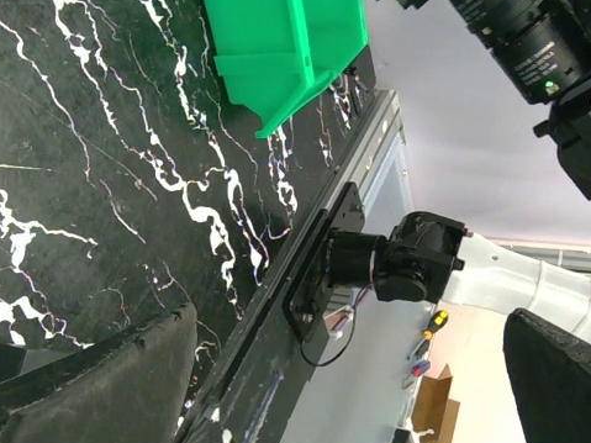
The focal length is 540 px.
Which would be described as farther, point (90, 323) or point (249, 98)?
point (249, 98)

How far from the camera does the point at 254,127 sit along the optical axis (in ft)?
1.53

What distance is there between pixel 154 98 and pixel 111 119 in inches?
1.58

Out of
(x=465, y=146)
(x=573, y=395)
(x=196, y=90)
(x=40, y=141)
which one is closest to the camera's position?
(x=573, y=395)

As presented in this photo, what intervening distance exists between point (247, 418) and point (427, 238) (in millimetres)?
243

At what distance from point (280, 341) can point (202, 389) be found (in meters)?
0.12

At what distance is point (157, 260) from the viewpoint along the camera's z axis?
371 millimetres

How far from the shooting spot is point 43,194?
0.29 metres

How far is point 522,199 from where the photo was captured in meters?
0.81

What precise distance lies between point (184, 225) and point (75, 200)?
0.09m

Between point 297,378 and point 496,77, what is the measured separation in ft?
1.51

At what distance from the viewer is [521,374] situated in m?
0.12

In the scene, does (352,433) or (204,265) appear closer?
(204,265)

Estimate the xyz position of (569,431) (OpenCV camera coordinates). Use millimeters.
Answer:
(53, 41, 96)

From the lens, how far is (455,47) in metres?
0.68

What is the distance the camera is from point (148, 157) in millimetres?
360

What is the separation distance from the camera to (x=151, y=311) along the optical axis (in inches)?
14.54

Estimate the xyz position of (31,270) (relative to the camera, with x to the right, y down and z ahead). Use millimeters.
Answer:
(-136, 26, 291)

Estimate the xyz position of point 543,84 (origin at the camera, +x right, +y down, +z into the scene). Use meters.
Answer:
(0.171, -0.095, 0.354)

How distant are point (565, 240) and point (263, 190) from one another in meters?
0.58

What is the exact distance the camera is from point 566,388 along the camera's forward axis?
9.7 centimetres

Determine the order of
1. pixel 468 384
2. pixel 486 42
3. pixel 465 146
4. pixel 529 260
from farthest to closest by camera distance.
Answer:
pixel 468 384 → pixel 465 146 → pixel 529 260 → pixel 486 42
